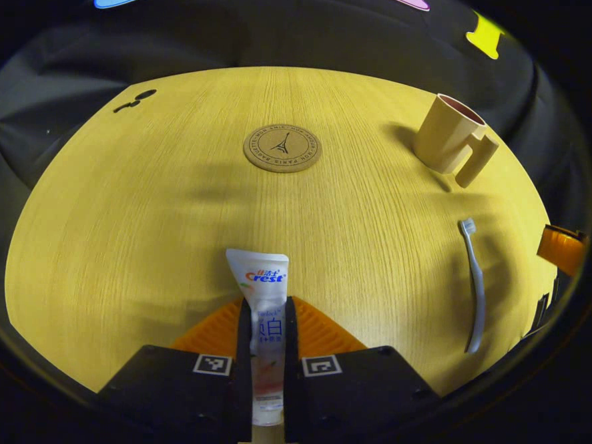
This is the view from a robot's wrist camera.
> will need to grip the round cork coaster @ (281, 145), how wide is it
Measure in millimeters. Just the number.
93
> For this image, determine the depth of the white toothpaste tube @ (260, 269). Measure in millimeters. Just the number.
123
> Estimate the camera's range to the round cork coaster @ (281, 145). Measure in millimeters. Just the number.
245
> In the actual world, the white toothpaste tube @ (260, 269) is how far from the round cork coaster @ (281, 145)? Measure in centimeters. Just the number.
17.6
